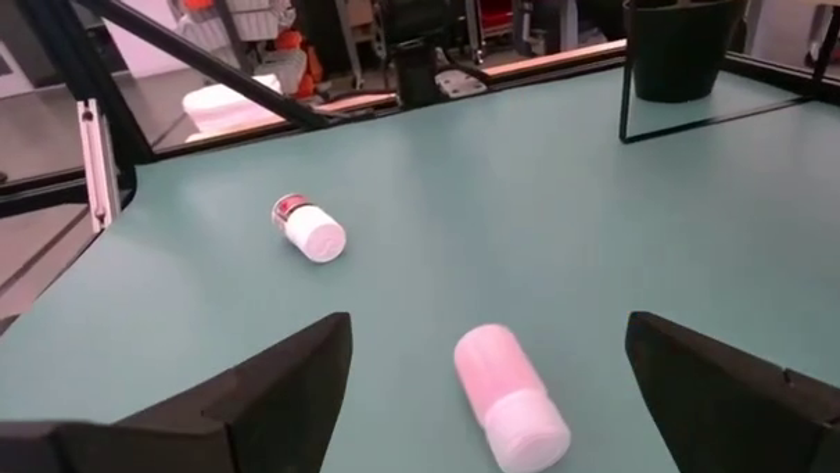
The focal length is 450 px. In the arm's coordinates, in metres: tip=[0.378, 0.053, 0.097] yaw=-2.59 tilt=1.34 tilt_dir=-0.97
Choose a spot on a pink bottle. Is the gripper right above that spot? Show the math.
Pink bottle: at (516, 411)
Spot straight below the gripper: below the image
Error right in the image ≈ 0.003 m
Error up in the image ≈ 0.034 m
Image right, in the arm's axes = (cos(yaw), sin(yaw)) = (cos(-2.59), sin(-2.59)) = (-0.852, -0.524)
Image up, in the arm's axes = (-sin(yaw), cos(yaw)) = (0.524, -0.852)
Move = error right × image right + error up × image up = 0.003 × (-0.852, -0.524) + 0.034 × (0.524, -0.852) = (0.015, -0.031) m
Target = tip + move = (0.378, 0.053) + (0.015, -0.031) = (0.393, 0.022) m
Distance to move = √(0.015² + (-0.031)²) = 0.034 m
Lined up (within 0.02 m)? 0.034 ≥ 0.02, so no
